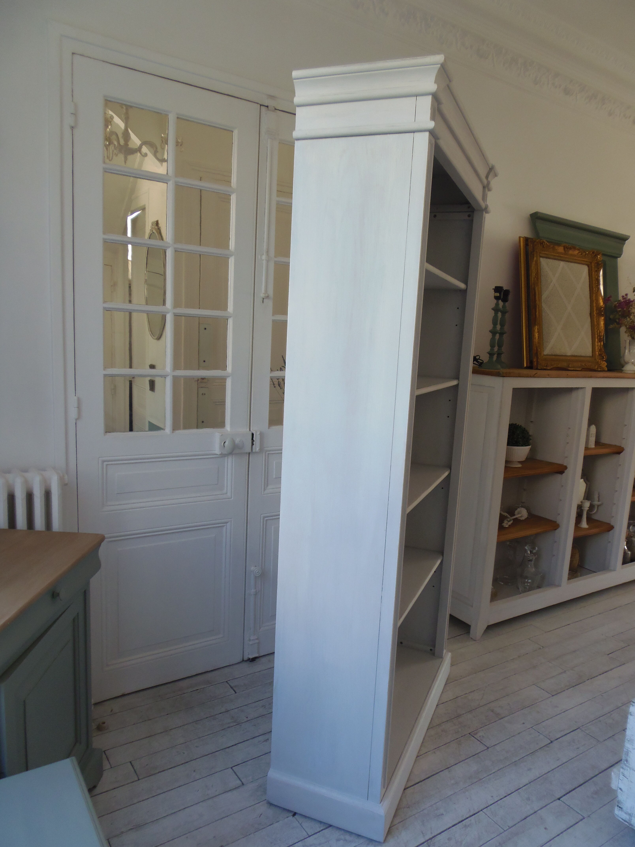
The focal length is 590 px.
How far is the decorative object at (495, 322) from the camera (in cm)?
285.3
